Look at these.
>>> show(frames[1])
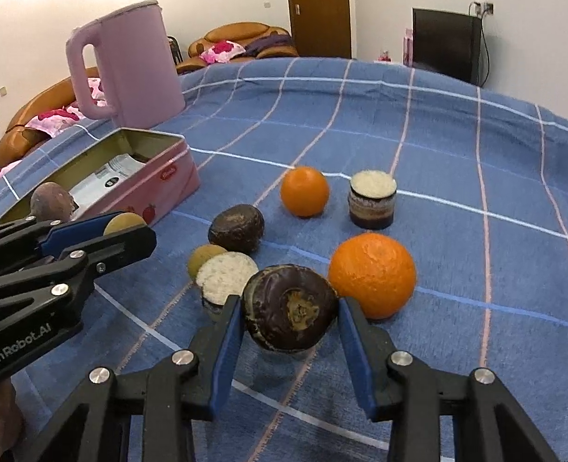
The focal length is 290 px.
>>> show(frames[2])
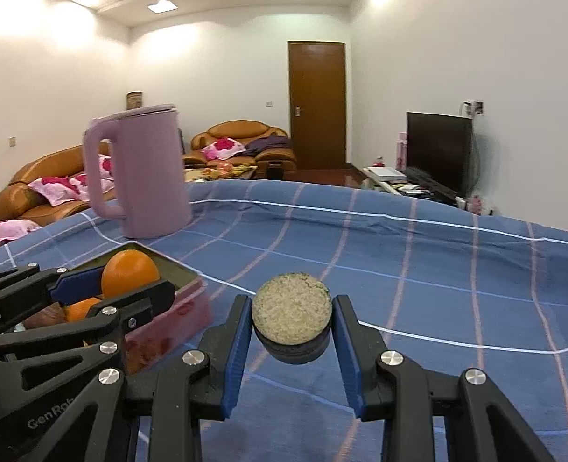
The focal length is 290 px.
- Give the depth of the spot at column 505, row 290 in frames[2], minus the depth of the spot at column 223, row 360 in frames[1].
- 18.1 cm
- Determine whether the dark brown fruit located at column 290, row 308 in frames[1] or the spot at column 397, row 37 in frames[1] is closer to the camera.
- the dark brown fruit located at column 290, row 308 in frames[1]
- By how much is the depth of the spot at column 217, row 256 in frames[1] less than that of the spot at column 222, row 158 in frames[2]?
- 317.4 cm
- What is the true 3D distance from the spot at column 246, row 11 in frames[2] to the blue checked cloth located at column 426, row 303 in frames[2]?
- about 477.5 cm
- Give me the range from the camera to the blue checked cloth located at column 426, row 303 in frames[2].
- about 26.5 cm
